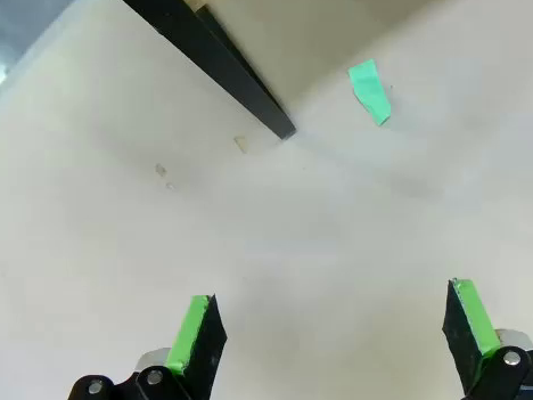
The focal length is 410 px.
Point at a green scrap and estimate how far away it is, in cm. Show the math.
Pixel: (368, 91)
Edge pixels: (357, 99), (384, 88)
Size in the image = √((384 - 357)² + (99 - 88)²) = 29 px
Actual size ≈ 1.8 cm
Depth = focal length · actual size / size in the image = 410 · 1.8 / 29 = 25.4 cm
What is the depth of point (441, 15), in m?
0.244
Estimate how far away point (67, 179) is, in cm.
28.1
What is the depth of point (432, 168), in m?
0.234
